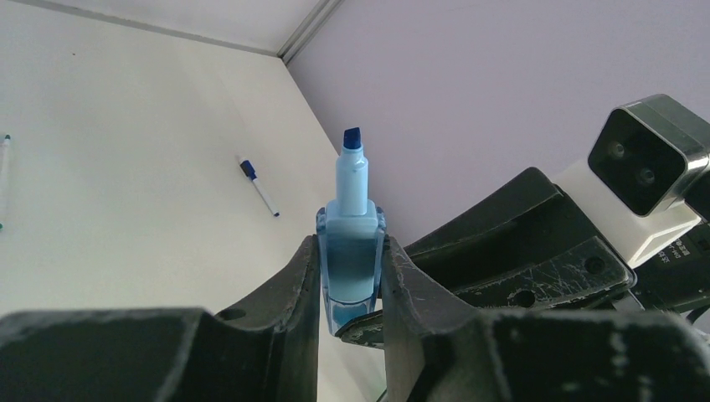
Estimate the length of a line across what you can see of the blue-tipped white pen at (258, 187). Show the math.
True size ≈ 11.2 cm
Edge pixels: (241, 157), (276, 216)
Size in the image = √((276 − 241)² + (216 − 157)²) = 69 px
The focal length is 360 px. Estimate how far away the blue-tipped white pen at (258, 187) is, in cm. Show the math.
Depth = focal length × true size ÷ size in the image = 360 × 11.2 ÷ 69 = 58.4 cm
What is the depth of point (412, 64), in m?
0.752
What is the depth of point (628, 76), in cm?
57.9
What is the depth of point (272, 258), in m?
0.540
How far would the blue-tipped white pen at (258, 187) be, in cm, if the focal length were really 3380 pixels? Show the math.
Depth = focal length × true size ÷ size in the image = 3380 × 11.2 ÷ 69 = 548.6 cm
